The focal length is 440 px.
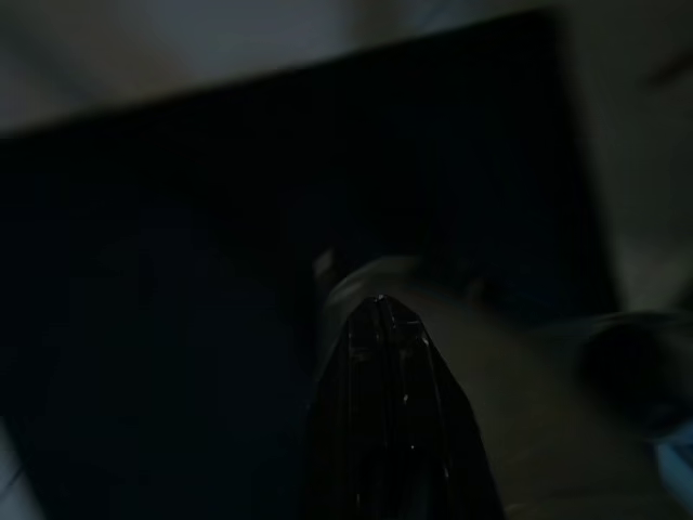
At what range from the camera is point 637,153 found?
0.815m

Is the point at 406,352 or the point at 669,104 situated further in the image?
the point at 669,104

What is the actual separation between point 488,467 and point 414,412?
14 millimetres

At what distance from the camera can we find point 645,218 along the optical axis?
82.6 cm

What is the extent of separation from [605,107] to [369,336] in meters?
0.897

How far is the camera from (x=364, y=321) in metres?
0.095

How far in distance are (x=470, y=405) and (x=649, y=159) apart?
0.942 metres

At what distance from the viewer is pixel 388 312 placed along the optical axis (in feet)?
0.322

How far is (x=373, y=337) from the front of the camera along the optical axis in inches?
3.54

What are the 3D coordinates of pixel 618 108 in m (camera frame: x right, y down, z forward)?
(0.489, -0.286, 0.801)

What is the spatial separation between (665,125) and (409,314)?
97.1 centimetres

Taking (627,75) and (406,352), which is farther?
(627,75)

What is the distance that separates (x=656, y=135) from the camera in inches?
32.37

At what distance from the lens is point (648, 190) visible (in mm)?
824

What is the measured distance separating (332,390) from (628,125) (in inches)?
36.71

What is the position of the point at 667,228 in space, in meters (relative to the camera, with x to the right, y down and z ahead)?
(0.605, -0.069, 0.840)

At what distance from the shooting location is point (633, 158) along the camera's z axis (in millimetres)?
814

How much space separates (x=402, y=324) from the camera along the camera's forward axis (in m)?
0.094

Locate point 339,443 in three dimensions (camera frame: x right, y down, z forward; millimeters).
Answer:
(-2, 29, 71)
